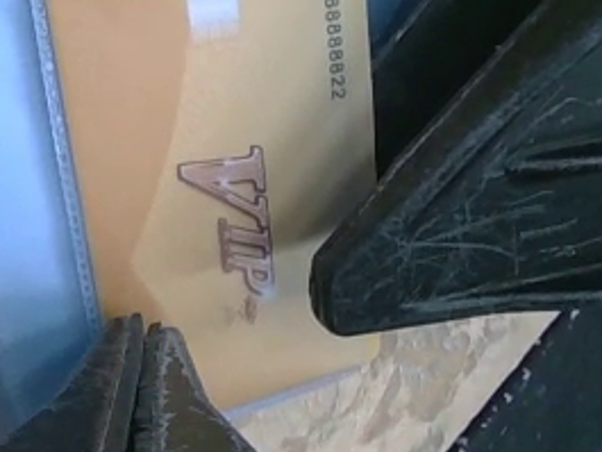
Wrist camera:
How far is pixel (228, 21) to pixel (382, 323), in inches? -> about 2.1 inches
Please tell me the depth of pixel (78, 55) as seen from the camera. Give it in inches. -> about 5.2 inches
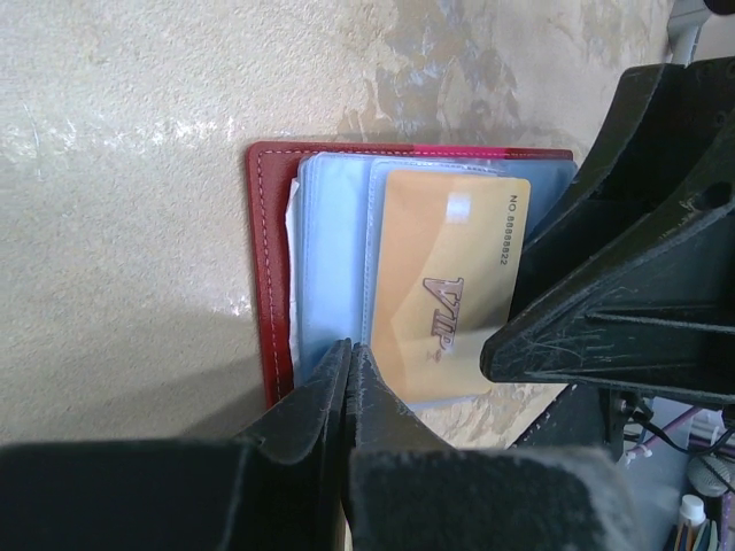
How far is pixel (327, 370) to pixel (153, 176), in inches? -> about 2.6 inches
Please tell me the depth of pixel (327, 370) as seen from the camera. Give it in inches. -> about 4.5 inches
